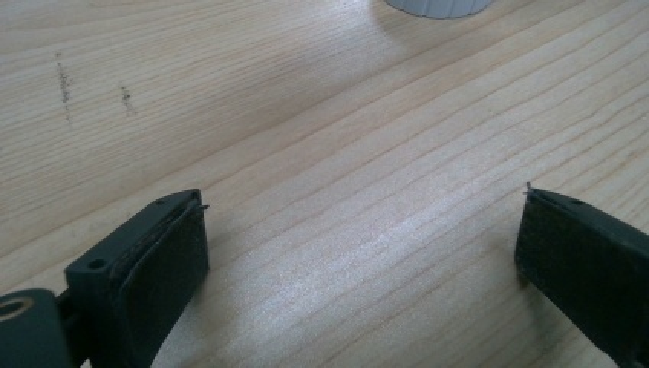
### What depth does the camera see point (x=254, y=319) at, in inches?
3.5

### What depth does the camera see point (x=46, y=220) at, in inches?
4.1

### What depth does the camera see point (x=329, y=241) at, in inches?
3.9

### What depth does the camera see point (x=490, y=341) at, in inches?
3.4

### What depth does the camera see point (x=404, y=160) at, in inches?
4.4

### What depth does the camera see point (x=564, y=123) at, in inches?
4.6

